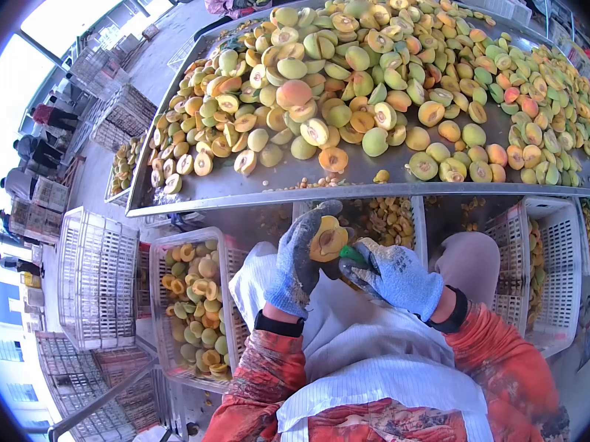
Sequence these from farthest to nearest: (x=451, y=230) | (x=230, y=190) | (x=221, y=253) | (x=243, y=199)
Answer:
1. (x=451, y=230)
2. (x=221, y=253)
3. (x=230, y=190)
4. (x=243, y=199)

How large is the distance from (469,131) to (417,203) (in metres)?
0.242

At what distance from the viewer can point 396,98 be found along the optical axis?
0.426 meters

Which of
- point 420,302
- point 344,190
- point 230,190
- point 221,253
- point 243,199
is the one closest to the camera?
point 420,302

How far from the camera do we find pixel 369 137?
43.6cm

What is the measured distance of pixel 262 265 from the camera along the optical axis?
451mm

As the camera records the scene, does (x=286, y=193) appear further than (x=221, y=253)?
No

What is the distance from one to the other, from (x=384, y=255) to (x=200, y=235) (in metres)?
0.577

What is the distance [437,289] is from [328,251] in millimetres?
149

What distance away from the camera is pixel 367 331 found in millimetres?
362

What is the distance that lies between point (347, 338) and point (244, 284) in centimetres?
22.6

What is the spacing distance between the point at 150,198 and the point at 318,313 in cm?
65.5

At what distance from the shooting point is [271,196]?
17.94 inches

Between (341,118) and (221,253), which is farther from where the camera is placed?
(221,253)

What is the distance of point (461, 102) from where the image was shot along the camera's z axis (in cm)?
40.1

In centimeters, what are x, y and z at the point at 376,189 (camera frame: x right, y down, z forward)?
(15.2, -6.1, 40.4)

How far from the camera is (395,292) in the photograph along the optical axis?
0.778 feet

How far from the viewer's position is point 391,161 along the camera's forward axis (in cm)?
45.7

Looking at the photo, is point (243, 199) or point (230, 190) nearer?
point (243, 199)

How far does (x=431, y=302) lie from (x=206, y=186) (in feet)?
1.922

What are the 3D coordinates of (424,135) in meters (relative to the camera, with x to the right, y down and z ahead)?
(0.287, -0.193, 0.421)

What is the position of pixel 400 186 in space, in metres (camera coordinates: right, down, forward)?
(0.198, -0.066, 0.390)

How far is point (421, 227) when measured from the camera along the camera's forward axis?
0.522 m
